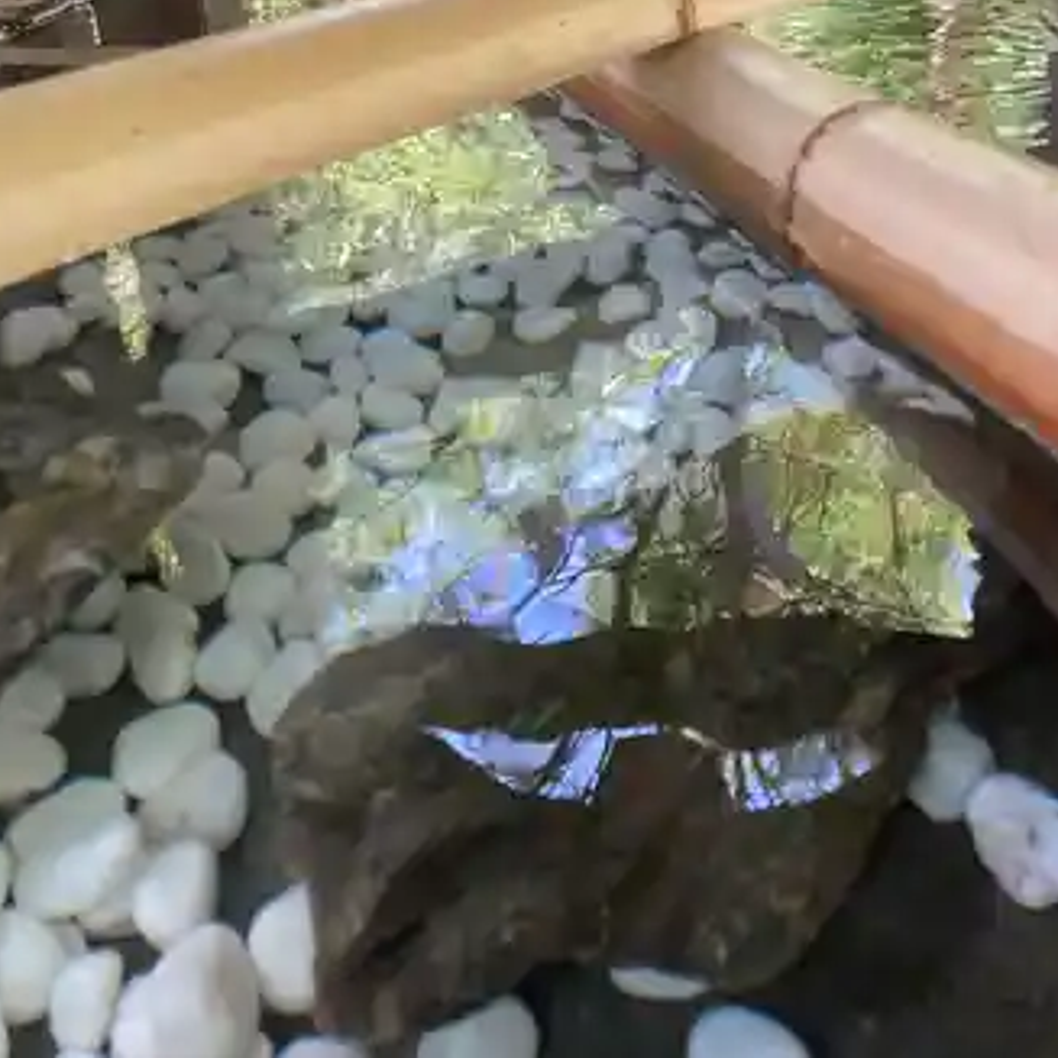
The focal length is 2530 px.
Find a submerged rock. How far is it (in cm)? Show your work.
Location: (587, 804)
Opposite edges: (289, 862), (923, 732)
Span in pixels = sqrt((923 - 289)^2 + (862 - 732)^2) = 647 px
True span: about 31.9 cm
Depth = focal length * true span / span in pixels = 2530 * 31.9 / 647 = 124.7 cm
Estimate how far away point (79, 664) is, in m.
1.39
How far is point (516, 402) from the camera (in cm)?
163.2
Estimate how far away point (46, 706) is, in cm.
136.0
